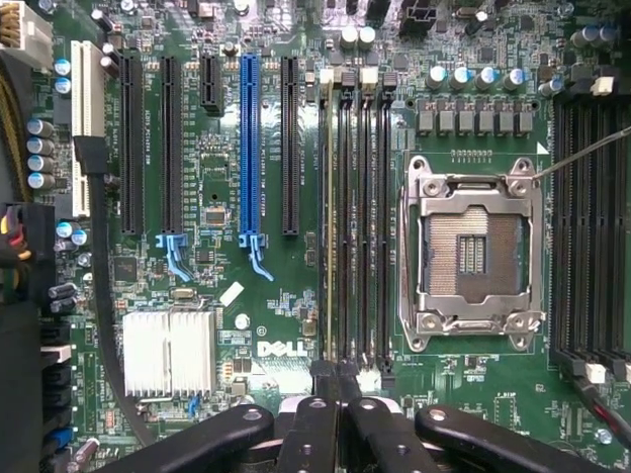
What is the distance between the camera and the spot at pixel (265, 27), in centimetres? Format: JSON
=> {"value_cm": 20.9}
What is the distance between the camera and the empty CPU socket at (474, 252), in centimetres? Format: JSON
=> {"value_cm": 21.0}
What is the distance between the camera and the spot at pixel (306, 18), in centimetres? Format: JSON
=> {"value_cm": 20.9}
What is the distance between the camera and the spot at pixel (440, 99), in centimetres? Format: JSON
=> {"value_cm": 21.1}
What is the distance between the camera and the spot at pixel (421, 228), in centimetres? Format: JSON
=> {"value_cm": 20.9}
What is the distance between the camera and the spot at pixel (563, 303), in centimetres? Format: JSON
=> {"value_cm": 21.2}
